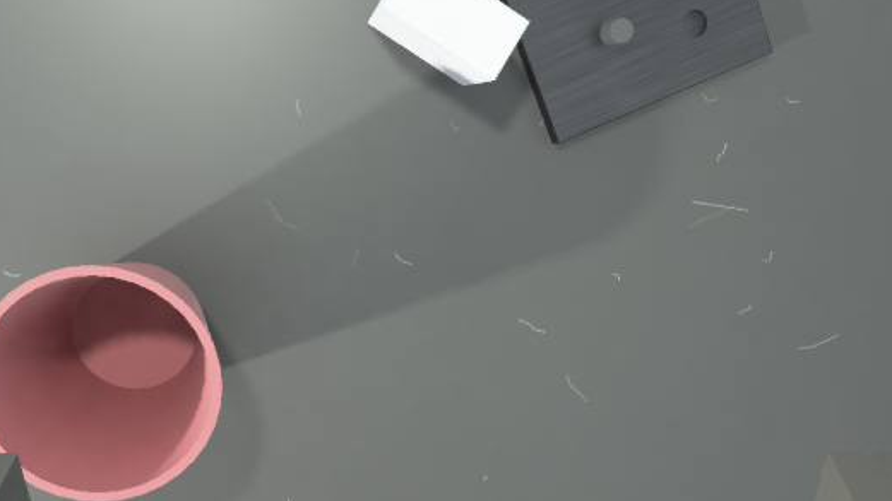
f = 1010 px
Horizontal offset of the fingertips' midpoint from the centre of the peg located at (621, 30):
13.6 cm
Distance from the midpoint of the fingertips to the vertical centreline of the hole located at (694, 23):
16.6 cm
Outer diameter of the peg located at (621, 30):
0.9 cm
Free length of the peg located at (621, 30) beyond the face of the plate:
1.2 cm
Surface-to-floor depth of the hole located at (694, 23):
0.4 cm
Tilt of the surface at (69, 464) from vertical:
7 deg
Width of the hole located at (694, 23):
1.0 cm
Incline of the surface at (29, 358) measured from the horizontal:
83 deg
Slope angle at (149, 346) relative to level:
0 deg
